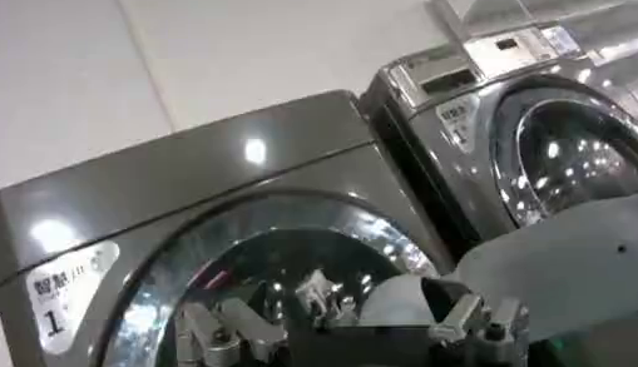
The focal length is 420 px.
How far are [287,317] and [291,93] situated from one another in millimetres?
1290

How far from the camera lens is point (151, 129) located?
5.009 feet

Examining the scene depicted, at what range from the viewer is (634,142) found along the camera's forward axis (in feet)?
3.295

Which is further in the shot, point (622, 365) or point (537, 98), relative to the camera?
point (537, 98)

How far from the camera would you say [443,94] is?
0.933 metres

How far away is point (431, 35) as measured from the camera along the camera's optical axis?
2.255m

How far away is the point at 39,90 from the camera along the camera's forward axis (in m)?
1.470

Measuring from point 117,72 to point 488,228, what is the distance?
56.91 inches

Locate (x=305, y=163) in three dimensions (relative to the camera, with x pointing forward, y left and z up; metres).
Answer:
(0.753, 0.024, 0.036)

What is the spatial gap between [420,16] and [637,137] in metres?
1.541

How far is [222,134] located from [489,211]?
1.718ft

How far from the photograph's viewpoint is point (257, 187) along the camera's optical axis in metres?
0.705

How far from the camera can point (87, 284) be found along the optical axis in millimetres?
583

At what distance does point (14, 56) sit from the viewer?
150.0 cm

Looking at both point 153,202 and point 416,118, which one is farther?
point 416,118

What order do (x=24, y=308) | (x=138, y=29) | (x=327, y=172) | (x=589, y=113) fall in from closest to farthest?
(x=24, y=308)
(x=327, y=172)
(x=589, y=113)
(x=138, y=29)

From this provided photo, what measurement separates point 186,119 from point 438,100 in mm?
1017

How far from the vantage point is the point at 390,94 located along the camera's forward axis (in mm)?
934

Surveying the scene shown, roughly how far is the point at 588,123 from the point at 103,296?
111.9 cm

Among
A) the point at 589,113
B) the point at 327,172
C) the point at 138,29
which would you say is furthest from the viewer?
the point at 138,29

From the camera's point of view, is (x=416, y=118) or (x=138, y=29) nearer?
(x=416, y=118)

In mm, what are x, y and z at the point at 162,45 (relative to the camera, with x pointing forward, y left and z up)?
(1702, 634, 558)

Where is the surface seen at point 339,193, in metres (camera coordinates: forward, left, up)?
(0.726, -0.035, -0.018)
